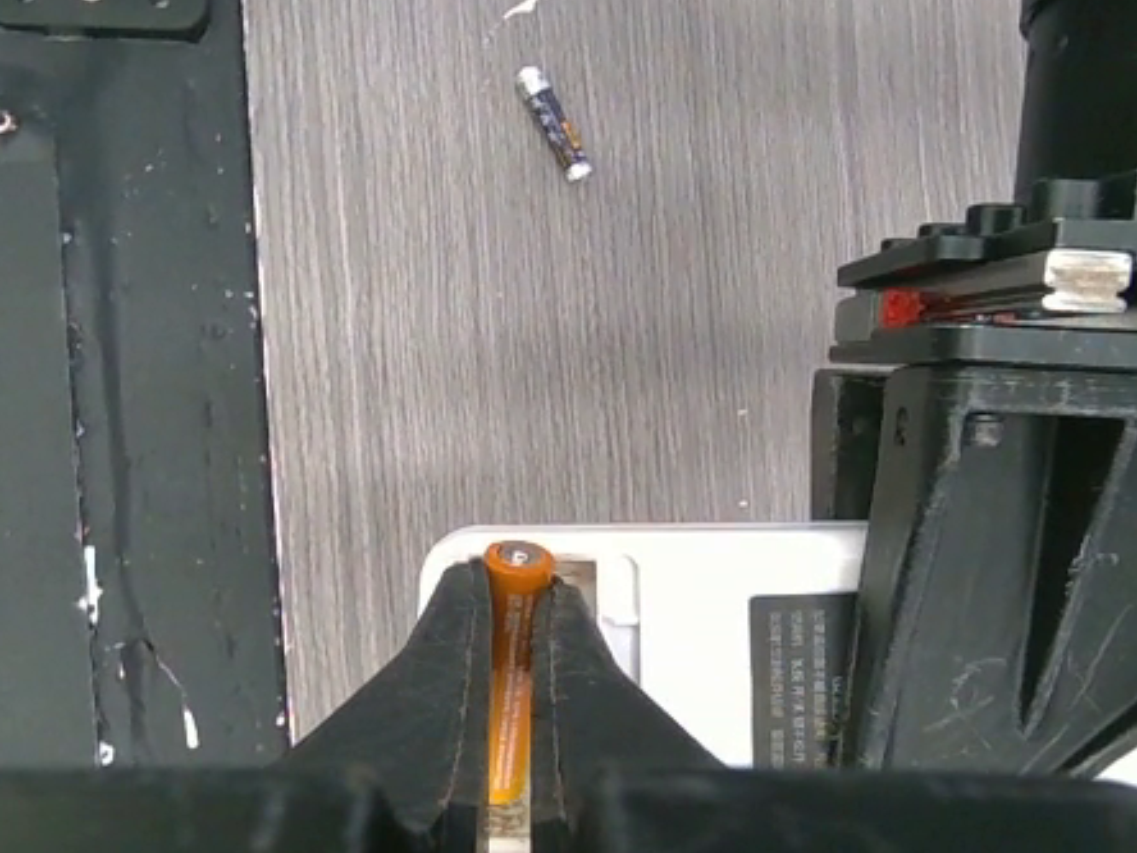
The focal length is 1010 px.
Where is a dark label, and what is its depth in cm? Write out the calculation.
Location: (800, 631)
Edge pixels: (754, 681), (843, 681)
Size in pixels = 843 - 754 = 89 px
Physical size ≈ 1.3 cm
Depth = focal length * physical size / size in pixels = 1010 * 1.3 / 89 = 14.8 cm
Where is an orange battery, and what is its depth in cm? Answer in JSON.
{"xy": [521, 567], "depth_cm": 13.4}
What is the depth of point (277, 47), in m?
0.338
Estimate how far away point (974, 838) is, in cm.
3.3
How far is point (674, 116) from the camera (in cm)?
37.2
